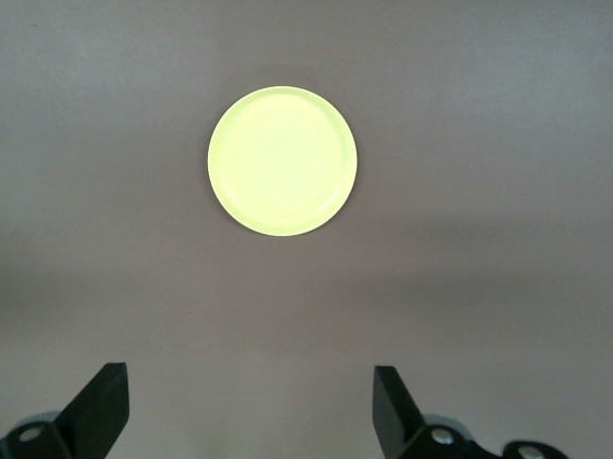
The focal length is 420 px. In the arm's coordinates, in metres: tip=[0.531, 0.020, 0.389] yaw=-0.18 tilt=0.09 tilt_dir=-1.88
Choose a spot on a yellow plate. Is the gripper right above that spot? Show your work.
Yellow plate: pixel (281, 150)
Spot straight below the gripper: (275, 209)
Error right in the picture ≈ 0.010 m
Error up in the picture ≈ 0.075 m
Picture right, in the arm's axes = (cos(yaw), sin(yaw)) = (cos(-0.18), sin(-0.18)) = (0.984, -0.179)
Picture up, in the arm's axes = (-sin(yaw), cos(yaw)) = (0.179, 0.984)
Move = error right × picture right + error up × picture up = 0.010 × (0.984, -0.179) + 0.075 × (0.179, 0.984) = (0.023, 0.072) m
New position = tip + move = (0.531, 0.020) + (0.023, 0.072) = (0.554, 0.092) m
Distance to move = √(0.023² + 0.072²) = 0.076 m
Lined up (within 0.02 m)? 0.076 ≥ 0.02, so no
